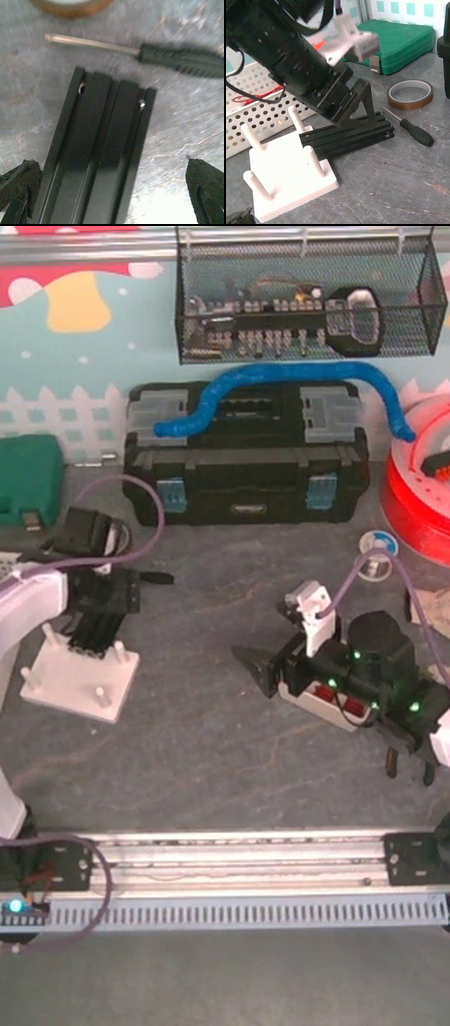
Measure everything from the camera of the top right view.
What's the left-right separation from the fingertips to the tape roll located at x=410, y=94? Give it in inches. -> 4 inches right.
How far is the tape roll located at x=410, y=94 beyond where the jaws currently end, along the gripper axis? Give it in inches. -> Approx. 16 inches.
